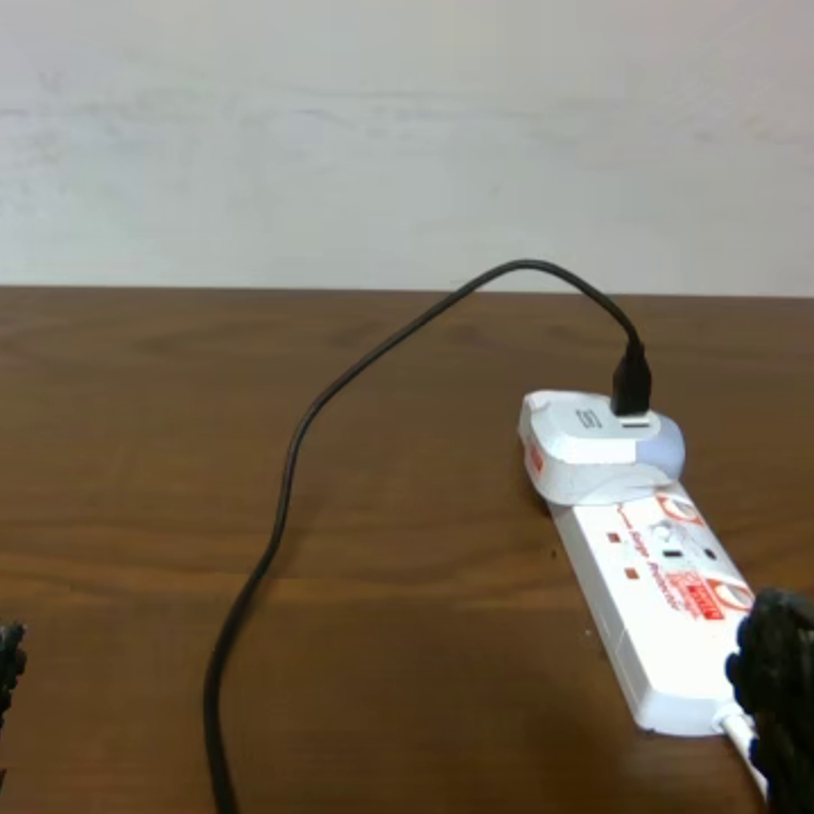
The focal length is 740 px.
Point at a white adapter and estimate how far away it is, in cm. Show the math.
Pixel: (663, 586)
Opposite edges: (580, 395), (722, 725)
Apparent size = √((722 − 580)² + (725 − 395)²) = 359 px
Actual size ≈ 15.3 cm
Distance = focal length × actual size ÷ apparent size = 740 × 15.3 ÷ 359 = 31.5 cm
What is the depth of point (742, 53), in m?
0.538
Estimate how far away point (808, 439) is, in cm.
44.3
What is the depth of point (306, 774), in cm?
25.3
